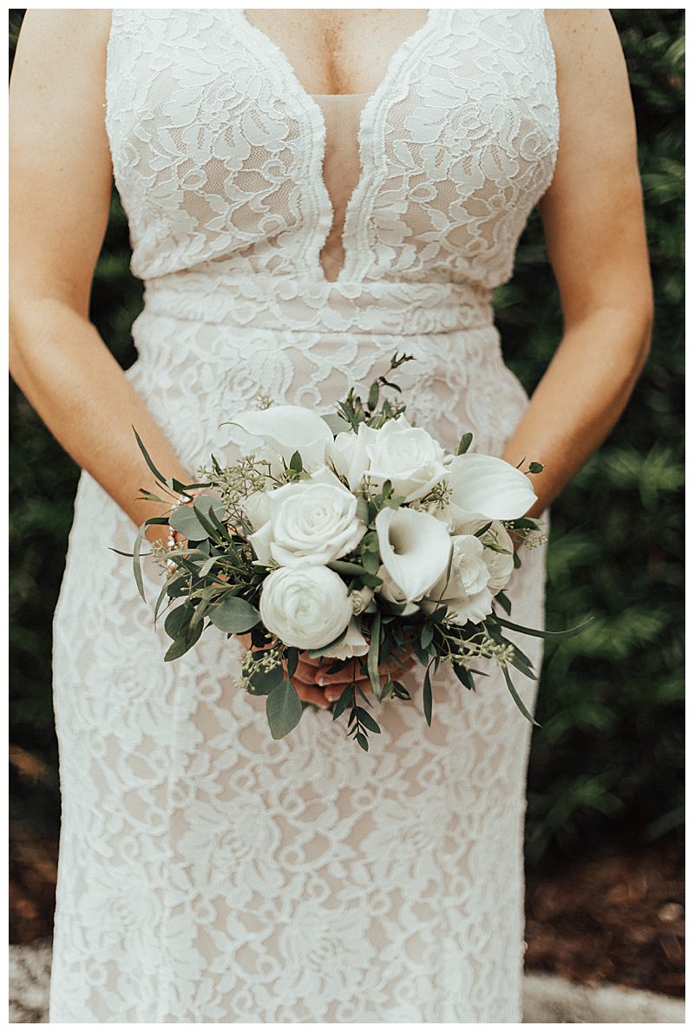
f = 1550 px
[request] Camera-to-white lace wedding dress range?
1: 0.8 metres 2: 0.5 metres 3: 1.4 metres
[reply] 3
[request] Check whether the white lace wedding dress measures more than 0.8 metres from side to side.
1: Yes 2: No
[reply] 2
